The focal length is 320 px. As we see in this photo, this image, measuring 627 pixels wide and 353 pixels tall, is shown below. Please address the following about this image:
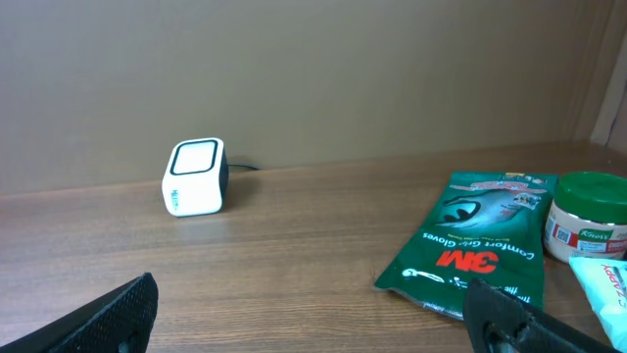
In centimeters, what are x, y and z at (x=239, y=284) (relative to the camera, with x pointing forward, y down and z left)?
(35.8, 12.3, 8.0)

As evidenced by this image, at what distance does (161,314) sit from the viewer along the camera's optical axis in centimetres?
32.9

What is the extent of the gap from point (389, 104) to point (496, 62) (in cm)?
19.8

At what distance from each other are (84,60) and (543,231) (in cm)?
73.4

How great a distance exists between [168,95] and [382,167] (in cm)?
41.7

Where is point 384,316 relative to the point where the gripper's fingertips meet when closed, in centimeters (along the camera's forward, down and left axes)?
(20.6, 9.9, -7.1)

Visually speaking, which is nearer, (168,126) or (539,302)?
(539,302)

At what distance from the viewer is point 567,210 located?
31.9 cm

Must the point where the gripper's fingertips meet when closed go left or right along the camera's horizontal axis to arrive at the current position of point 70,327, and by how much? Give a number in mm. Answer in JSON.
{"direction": "left", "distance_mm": 48}

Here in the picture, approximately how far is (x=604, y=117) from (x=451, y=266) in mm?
529

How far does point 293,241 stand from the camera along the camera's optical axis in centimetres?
41.9

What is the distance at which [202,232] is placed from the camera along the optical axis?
1.509 feet

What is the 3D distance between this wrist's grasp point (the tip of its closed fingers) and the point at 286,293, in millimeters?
262

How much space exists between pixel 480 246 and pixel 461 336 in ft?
0.349

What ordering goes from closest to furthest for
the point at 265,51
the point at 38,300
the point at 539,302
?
1. the point at 539,302
2. the point at 38,300
3. the point at 265,51

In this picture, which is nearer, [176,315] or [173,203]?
[176,315]

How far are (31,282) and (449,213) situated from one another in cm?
53.8

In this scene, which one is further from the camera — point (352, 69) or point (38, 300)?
point (352, 69)

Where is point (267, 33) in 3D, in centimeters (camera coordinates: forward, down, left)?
(53.6, -24.0, 7.2)

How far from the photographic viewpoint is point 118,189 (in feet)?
2.054

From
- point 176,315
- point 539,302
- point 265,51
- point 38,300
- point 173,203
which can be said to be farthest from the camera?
point 265,51

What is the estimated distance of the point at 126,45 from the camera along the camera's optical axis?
539 mm

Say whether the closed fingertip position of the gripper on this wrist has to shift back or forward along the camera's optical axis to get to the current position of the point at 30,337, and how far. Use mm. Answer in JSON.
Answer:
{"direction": "back", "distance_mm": 35}

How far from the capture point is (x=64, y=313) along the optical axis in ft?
1.130

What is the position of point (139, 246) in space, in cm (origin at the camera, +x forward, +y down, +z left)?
(44.5, 10.0, 24.1)

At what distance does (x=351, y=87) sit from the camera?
0.578m

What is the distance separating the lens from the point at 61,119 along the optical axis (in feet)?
1.947
